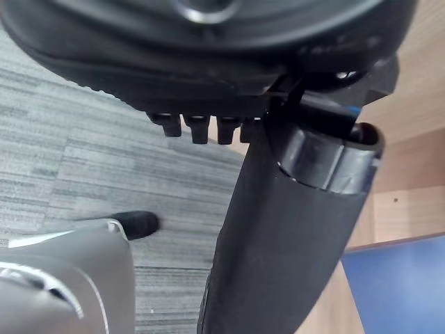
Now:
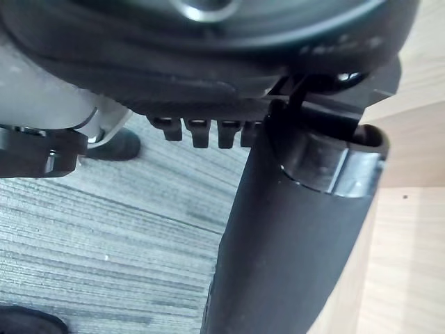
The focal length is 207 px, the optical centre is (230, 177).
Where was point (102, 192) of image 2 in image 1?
[139, 262]
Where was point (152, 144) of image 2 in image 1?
[167, 215]
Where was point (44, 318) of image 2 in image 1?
out of view
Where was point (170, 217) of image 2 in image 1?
[191, 268]
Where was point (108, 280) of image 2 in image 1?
[157, 327]
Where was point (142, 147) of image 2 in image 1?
[159, 220]
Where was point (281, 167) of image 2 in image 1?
on the gripper
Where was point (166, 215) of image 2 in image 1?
[188, 267]
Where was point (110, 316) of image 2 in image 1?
out of view
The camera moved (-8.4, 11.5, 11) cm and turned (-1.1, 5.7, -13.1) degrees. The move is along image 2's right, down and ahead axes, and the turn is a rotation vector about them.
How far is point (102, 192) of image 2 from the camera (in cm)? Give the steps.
Same point in image 1: (139, 262)
Lens distortion: small
Without the rotation = (139, 262) rotated by (1.1, -5.7, 13.1) degrees = (96, 236)
Shift in y = 236 - 192 = 44 px
Pixels from centre = 236 - 177 = 59 px
Depth = (focal length * move down - pixels from centre * move ahead) / shift = (207 * 11.5 - 59 * 11) / 44 = (2380.5 - 649) / 44 = 1731.5 / 44 = 39.4 cm
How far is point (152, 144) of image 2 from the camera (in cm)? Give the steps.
Same point in image 1: (167, 215)
Lens distortion: small
Without the rotation = (167, 215) rotated by (1.1, -5.7, 13.1) degrees = (137, 194)
Shift in y = 194 - 144 = 50 px
Pixels from centre = 194 - 177 = 17 px
Depth = (focal length * move down - pixels from centre * move ahead) / shift = (207 * 11.5 - 17 * 11) / 50 = (2380.5 - 187) / 50 = 2193.5 / 50 = 43.9 cm
